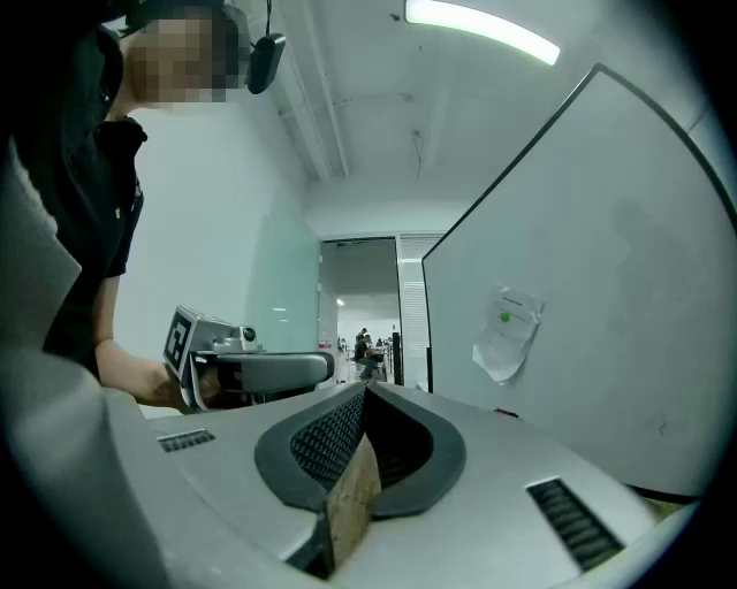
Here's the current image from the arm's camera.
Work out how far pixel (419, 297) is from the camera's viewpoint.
171.6 cm
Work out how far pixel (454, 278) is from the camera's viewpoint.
72.6 cm
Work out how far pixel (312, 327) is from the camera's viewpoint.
162.4 cm
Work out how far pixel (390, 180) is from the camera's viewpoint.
212.1 cm
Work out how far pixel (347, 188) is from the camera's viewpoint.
212.8 cm
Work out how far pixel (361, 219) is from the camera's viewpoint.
196.9 cm
